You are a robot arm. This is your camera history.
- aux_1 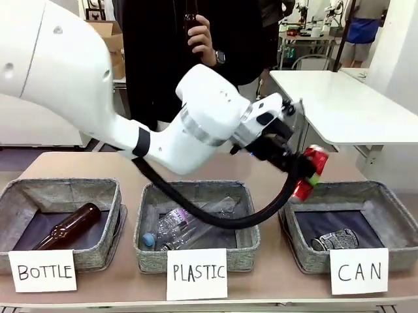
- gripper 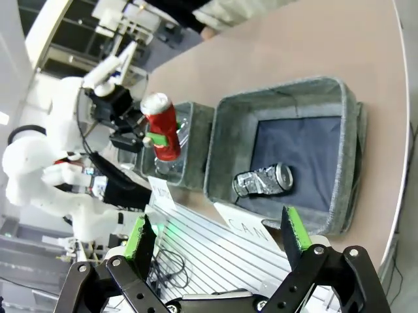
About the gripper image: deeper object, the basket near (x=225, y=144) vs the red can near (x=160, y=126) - the basket
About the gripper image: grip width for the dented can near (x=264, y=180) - 4.9 centimetres
